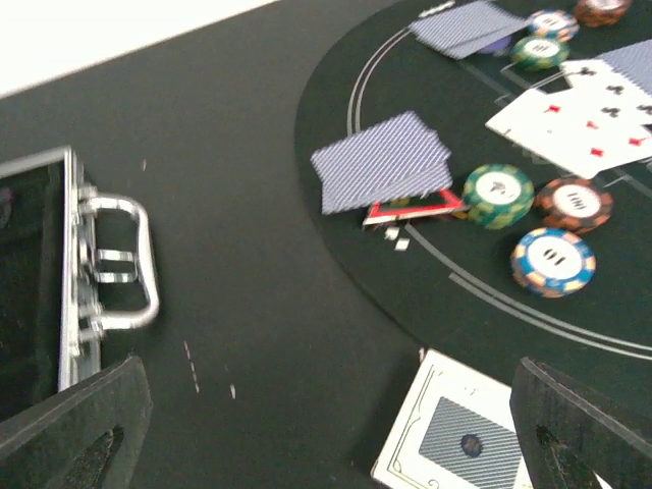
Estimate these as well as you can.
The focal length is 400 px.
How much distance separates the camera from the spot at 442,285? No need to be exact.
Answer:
about 238 millimeters
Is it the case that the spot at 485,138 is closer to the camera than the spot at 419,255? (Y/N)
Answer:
N
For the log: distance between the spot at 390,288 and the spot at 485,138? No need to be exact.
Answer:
about 149 millimeters
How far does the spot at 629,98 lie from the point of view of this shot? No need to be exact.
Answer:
about 312 millimeters
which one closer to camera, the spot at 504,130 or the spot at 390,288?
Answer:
the spot at 390,288
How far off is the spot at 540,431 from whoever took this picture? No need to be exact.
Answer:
about 80 millimeters
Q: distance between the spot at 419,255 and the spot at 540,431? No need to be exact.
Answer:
about 175 millimeters
